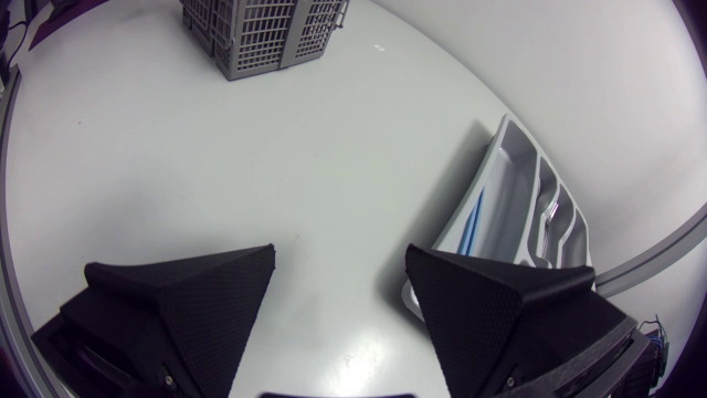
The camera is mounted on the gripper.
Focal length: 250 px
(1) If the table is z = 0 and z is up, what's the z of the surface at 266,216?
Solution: 0cm
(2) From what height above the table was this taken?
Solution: 18cm
